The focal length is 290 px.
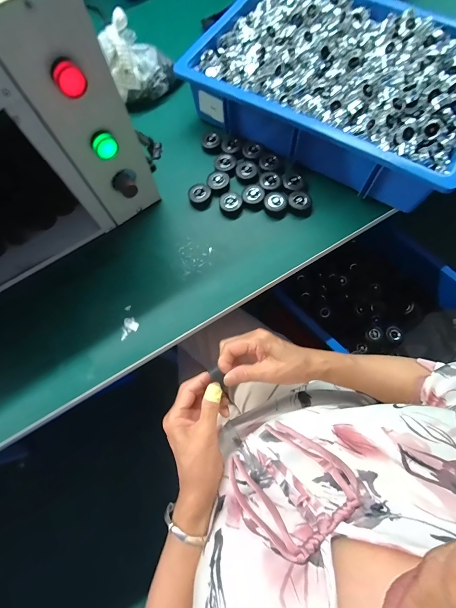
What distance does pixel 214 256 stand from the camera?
1.505 feet

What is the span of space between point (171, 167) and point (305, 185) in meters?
0.235

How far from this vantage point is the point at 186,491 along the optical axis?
13.48 inches

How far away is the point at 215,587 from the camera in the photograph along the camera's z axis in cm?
25.6

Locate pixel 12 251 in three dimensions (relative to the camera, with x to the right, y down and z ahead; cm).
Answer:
(-34.5, -8.3, 46.8)

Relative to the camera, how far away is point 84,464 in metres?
0.520

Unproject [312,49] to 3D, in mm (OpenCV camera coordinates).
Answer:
(129, -388, 447)

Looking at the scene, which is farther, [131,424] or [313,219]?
[131,424]

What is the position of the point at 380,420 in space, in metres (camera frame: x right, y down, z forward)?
(0.163, 0.124, 0.314)

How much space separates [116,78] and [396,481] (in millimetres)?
677

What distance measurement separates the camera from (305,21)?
0.457 metres

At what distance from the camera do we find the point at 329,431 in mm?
325

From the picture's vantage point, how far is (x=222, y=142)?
505 millimetres

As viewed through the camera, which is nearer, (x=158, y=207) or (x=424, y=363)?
(x=424, y=363)

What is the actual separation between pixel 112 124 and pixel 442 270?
2.176ft

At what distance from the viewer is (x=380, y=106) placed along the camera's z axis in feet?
1.330

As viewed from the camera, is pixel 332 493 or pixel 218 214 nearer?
pixel 332 493

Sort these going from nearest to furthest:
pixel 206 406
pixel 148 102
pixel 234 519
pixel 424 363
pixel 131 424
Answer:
pixel 234 519, pixel 206 406, pixel 424 363, pixel 148 102, pixel 131 424

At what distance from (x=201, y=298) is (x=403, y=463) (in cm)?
32.2

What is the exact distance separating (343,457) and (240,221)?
353mm

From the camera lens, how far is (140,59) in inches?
20.08

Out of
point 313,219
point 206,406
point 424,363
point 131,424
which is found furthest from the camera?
point 131,424

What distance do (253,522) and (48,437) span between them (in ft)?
1.280
